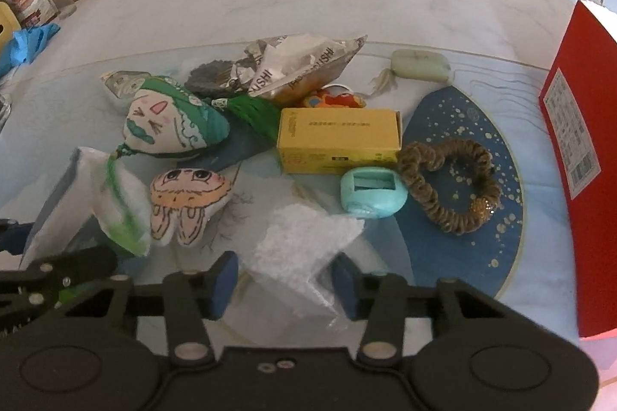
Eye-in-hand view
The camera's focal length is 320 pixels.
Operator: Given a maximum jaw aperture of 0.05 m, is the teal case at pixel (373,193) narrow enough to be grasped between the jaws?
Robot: Yep
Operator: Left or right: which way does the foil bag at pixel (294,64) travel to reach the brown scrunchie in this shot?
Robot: Right
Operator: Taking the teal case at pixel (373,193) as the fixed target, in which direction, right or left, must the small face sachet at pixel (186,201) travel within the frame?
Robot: Right
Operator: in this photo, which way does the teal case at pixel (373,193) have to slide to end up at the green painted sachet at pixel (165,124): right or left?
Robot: Left
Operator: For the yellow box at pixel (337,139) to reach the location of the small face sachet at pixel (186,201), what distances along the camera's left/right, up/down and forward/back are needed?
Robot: 0.085 m left / 0.035 m down / 0.006 m back
